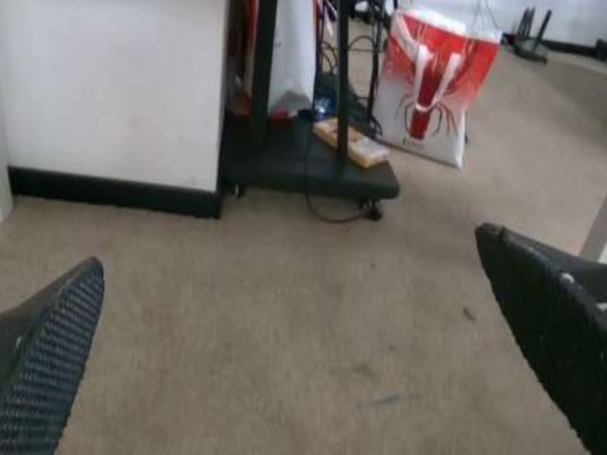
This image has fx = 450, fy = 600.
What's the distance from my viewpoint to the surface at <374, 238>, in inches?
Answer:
39.0in
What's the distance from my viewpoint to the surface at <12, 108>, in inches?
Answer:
31.3in
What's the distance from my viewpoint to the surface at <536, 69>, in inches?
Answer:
99.5in
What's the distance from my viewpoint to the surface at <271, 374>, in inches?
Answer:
26.2in
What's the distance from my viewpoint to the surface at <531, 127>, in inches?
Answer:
70.0in
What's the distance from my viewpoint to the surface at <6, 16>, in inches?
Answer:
28.8in
